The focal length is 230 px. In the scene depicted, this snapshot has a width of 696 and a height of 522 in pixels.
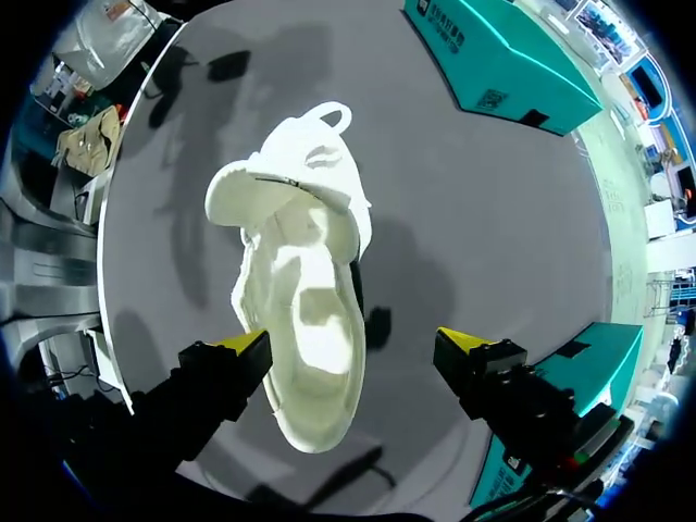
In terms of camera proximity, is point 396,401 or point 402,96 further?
point 402,96

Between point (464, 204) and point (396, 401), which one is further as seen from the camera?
point (464, 204)

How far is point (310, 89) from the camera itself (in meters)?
0.260

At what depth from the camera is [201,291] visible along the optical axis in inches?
8.80

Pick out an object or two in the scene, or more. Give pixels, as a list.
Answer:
- shoe [300, 305]

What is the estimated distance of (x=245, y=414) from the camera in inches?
8.24

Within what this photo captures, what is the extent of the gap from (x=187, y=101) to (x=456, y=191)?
44.2cm

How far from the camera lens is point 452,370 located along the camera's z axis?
89 millimetres

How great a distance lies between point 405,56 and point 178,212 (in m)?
0.421

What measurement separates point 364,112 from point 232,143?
176mm

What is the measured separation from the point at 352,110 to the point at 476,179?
18.3 cm

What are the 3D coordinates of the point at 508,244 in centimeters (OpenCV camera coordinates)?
(20.1, -0.8, 25.0)

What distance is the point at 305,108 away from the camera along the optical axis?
0.255 m

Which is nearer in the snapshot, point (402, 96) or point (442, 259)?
point (442, 259)

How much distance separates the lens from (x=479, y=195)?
0.255 m

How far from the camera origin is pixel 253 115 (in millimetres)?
251

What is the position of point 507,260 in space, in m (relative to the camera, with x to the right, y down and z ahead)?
(0.197, 0.013, 0.247)

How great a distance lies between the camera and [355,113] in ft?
0.845
